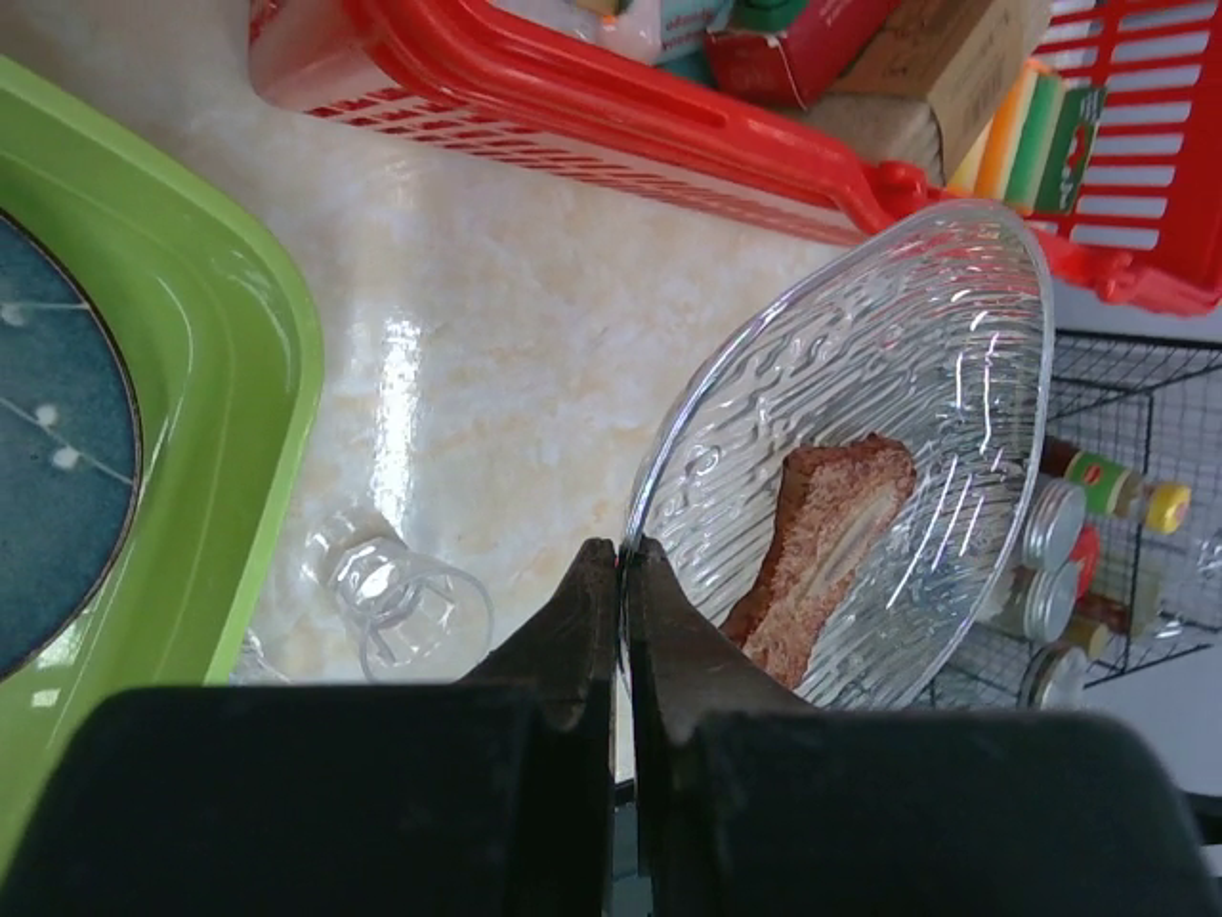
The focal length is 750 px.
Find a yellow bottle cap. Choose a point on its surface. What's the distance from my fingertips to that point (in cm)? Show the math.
Where the fingertips would meet: pixel (625, 556), depth ≈ 14.9 cm
Yellow bottle cap: pixel (1173, 497), depth ≈ 45.8 cm
Ahead = object depth - fingertip depth = 45.8 - 14.9 = 30.9 cm
Right of the fingertips ≈ 34.2 cm
Down from the fingertips ≈ 0.4 cm
Total distance = √(ahead² + right² + down²) = √(30.9² + 34.2² + 0.4²) = 46.1 cm
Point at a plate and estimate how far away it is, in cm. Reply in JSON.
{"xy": [913, 342], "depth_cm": 18.0}
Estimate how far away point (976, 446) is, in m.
0.201
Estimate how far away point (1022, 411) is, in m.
0.200
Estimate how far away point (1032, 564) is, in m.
0.460
